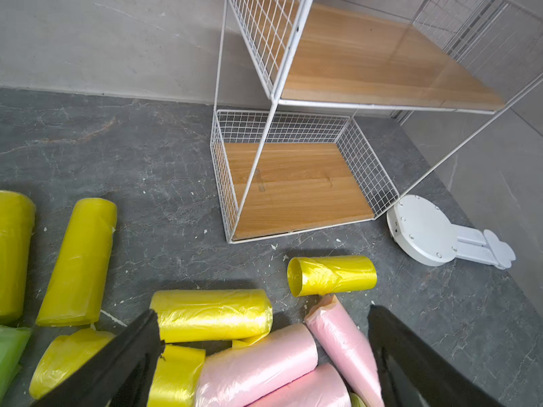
Query: Moving the pale pink roll at 242,373 toward the yellow roll at 72,301: is that a move to the left or to the right in this view?
Result: left
Query: Starting at the pale pink roll at 242,373 in the picture, would you move down or up to reach the yellow roll at 72,301?
Result: up
